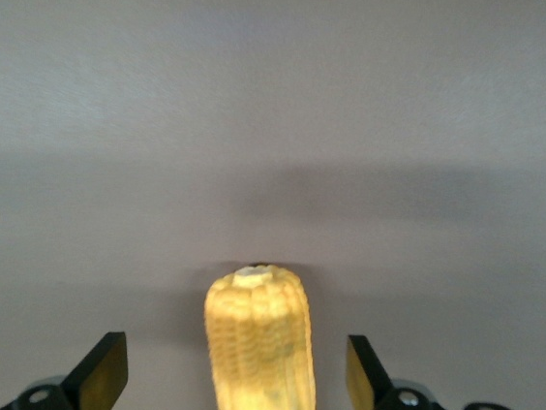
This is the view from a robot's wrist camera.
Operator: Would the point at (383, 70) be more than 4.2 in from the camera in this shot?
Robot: Yes
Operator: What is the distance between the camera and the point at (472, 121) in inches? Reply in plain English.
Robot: 7.5 in, roughly.
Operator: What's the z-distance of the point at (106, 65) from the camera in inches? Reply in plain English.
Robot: 7.3 in, roughly.
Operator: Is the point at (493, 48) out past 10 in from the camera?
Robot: No
